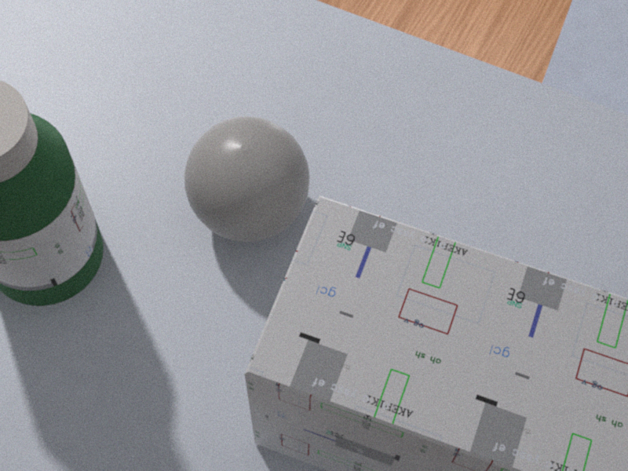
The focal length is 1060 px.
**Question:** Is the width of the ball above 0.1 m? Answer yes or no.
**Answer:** no

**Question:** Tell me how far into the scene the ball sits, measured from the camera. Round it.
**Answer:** 0.37 m

